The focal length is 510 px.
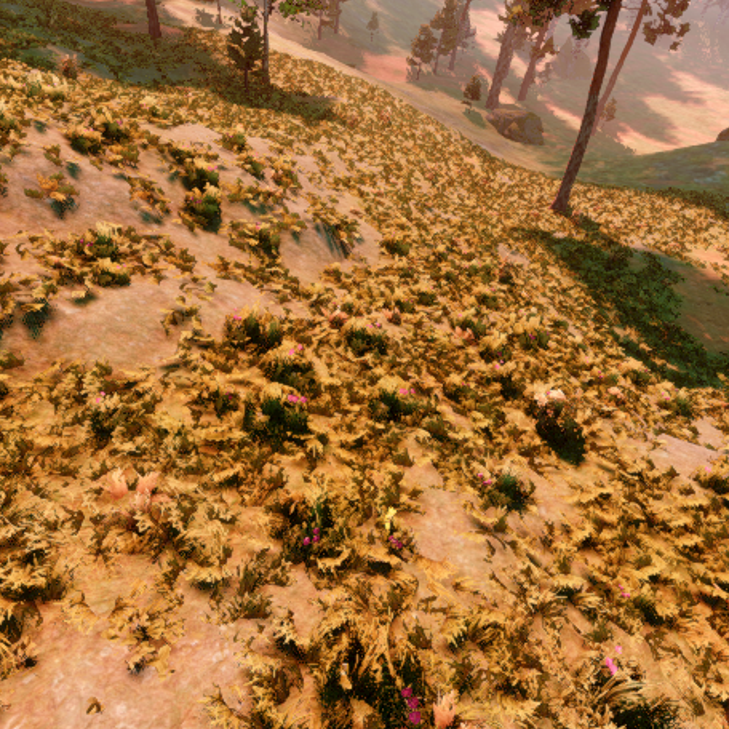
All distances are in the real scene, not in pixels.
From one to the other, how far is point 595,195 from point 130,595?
107 feet

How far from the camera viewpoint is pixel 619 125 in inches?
2540

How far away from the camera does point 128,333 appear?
579 centimetres

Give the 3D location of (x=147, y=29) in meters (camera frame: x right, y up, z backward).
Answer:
(-13.14, 20.37, -29.63)

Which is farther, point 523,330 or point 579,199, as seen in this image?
point 579,199

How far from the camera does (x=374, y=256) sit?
12.1 metres

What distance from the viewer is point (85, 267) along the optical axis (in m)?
6.16

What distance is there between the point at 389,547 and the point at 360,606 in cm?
67

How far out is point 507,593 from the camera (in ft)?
14.4

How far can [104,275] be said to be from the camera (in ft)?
20.2

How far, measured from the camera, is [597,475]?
255 inches

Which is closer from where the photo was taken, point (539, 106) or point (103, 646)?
point (103, 646)

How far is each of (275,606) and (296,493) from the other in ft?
3.16

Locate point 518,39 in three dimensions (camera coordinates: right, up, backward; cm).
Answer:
(2212, 4667, -6995)

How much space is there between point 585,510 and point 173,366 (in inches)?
193

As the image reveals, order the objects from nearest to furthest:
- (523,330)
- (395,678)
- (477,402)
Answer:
(395,678) < (477,402) < (523,330)

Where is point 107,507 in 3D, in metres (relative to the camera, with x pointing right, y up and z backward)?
(-2.02, -1.11, -4.13)

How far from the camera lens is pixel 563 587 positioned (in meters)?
4.70

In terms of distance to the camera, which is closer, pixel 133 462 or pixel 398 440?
pixel 133 462

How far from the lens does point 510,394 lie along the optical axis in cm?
788

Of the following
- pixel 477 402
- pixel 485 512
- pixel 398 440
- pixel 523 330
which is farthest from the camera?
pixel 523 330

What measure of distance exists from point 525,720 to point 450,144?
3328 cm

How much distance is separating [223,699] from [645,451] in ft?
20.5
